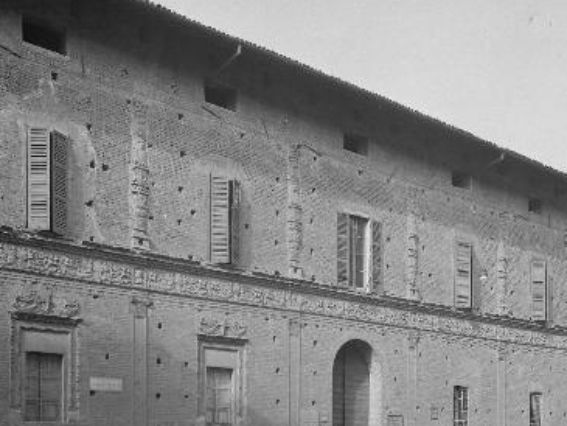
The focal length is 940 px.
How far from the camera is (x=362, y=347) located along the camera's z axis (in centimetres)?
2302

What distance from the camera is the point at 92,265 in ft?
55.4

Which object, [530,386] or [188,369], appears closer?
[188,369]

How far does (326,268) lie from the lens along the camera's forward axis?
2186cm

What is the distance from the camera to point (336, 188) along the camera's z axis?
2234 centimetres

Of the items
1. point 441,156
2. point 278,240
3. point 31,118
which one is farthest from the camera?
point 441,156

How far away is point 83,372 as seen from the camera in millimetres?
16558

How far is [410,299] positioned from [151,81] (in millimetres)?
9415

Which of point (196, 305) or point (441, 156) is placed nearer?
point (196, 305)

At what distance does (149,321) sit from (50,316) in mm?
2245

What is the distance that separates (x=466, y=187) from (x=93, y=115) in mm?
12786

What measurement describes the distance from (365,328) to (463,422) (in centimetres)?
503

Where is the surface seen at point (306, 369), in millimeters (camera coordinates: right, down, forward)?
(513, 3476, 20946)

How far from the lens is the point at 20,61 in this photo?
646 inches

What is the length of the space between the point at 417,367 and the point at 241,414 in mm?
6507

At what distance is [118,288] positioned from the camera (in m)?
17.3

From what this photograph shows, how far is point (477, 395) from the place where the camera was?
2627 centimetres

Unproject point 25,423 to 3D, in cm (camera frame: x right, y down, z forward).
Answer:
(-434, 355, 1555)

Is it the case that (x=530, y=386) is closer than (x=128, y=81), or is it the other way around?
(x=128, y=81)

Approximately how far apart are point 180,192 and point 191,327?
271cm

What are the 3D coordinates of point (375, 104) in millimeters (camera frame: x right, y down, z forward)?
(2241, -2649, 23099)

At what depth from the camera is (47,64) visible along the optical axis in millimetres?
16776

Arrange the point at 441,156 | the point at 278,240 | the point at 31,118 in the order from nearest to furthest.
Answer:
the point at 31,118, the point at 278,240, the point at 441,156
